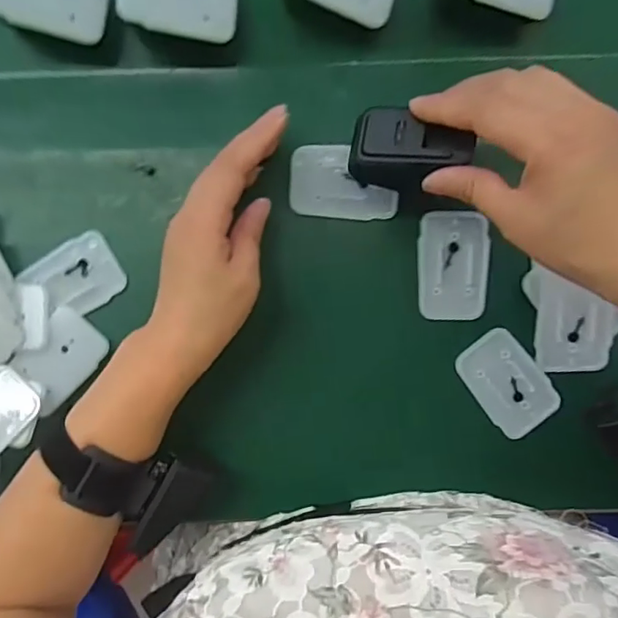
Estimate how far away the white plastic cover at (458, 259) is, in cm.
35.1
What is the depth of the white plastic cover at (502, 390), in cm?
35.9
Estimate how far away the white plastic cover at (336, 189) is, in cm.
34.6
